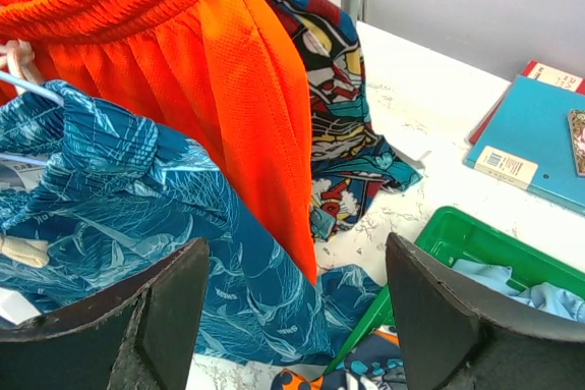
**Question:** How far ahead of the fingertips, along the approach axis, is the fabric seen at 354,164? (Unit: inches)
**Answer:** 12.9 in or so.

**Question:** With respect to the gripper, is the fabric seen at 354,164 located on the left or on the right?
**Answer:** Right.

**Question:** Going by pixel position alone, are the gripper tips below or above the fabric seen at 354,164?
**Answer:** The gripper tips appear below the fabric seen at 354,164 in the image.

